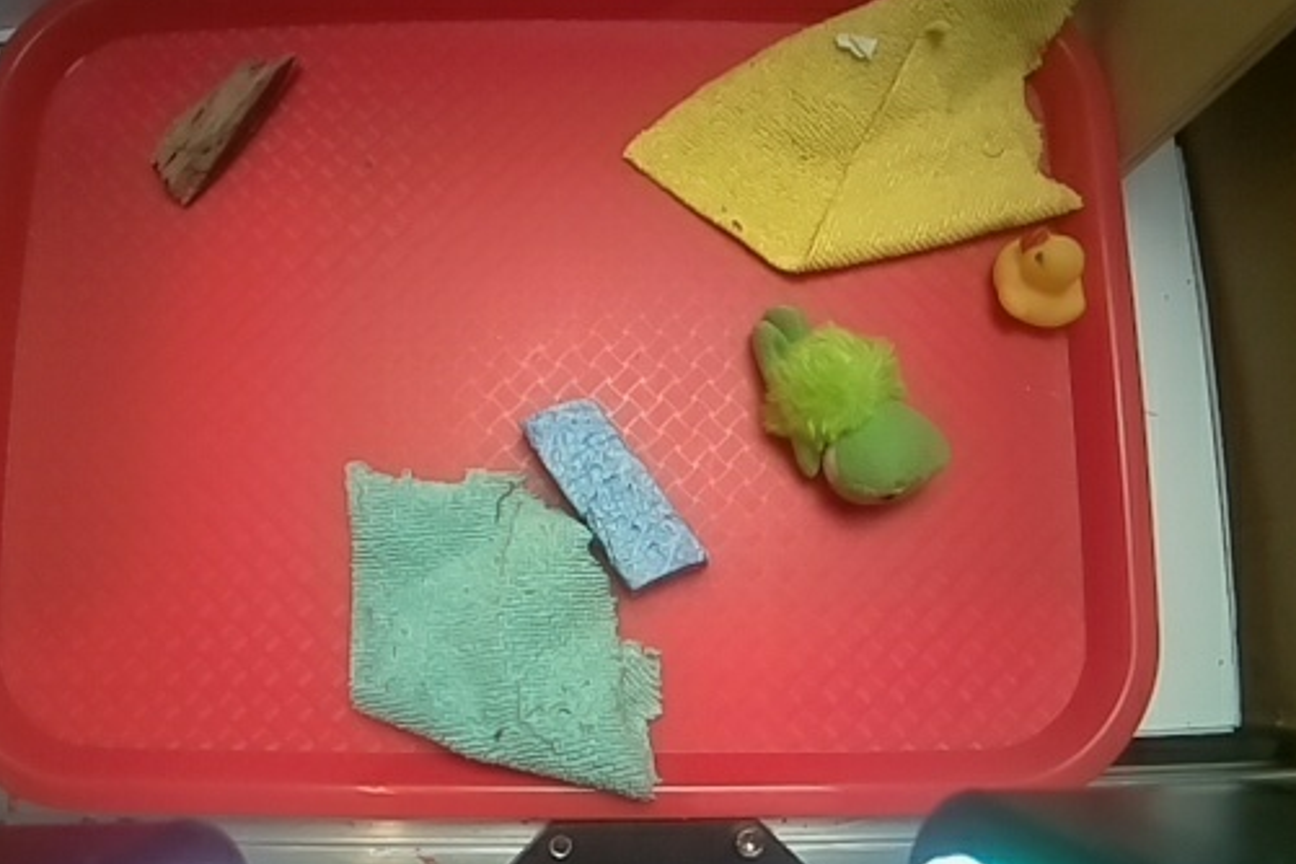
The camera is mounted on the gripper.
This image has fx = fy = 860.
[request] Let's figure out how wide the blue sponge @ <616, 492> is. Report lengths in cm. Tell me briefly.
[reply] The blue sponge @ <616, 492> has a width of 2.9 centimetres.
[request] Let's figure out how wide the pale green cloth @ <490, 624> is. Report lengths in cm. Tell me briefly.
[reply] The pale green cloth @ <490, 624> has a width of 9.3 centimetres.
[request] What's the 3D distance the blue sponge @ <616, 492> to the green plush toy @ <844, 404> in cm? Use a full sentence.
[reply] A straight line from the blue sponge @ <616, 492> to the green plush toy @ <844, 404> would be 8.2 centimetres long.
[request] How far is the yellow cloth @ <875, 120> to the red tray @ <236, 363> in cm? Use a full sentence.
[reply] The yellow cloth @ <875, 120> and the red tray @ <236, 363> are 25.8 centimetres apart.
